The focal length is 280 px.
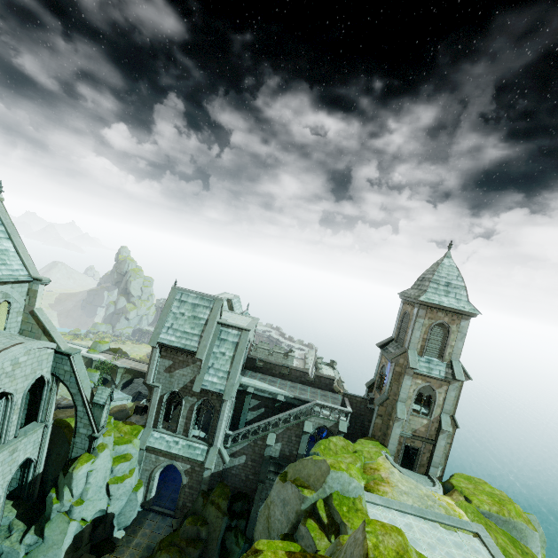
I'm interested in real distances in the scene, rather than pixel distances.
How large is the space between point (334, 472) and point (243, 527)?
1817 centimetres

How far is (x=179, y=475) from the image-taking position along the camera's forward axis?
106 feet

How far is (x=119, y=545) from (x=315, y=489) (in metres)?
20.7

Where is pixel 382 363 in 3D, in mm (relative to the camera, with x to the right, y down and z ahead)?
(11342, 9364, 30882)

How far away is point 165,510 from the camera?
2791 centimetres

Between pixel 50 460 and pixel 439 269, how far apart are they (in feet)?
129

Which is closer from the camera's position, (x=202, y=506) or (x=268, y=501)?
(x=268, y=501)

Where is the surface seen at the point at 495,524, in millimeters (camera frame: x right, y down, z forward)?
(15969, 18229, 20817)

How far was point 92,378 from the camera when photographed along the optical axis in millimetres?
53549

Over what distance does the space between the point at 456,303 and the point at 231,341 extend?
22.2 meters

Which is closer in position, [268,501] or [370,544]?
[370,544]

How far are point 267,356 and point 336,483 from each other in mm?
37252

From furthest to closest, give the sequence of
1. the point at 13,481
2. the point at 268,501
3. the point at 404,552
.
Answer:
1. the point at 13,481
2. the point at 268,501
3. the point at 404,552

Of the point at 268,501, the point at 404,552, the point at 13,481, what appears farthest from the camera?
the point at 13,481

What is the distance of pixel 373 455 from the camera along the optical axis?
23.6 m

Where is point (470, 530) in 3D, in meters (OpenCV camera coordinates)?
(11.91, 15.69, 17.54)

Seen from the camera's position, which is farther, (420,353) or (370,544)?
(420,353)

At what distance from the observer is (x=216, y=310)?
1134 inches

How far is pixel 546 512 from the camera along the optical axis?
75362 millimetres

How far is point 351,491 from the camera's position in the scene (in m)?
15.7

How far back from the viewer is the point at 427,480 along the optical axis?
24616 millimetres

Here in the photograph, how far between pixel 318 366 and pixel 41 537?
39.2m

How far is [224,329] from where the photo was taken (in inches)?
1167
